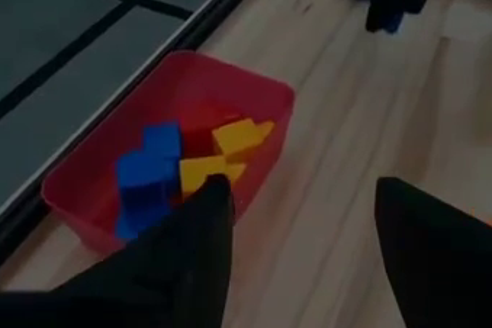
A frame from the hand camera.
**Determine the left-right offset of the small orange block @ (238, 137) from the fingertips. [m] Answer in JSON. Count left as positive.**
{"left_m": 0.037}

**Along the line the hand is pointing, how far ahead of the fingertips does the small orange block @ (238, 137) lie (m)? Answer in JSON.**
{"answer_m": 0.281}

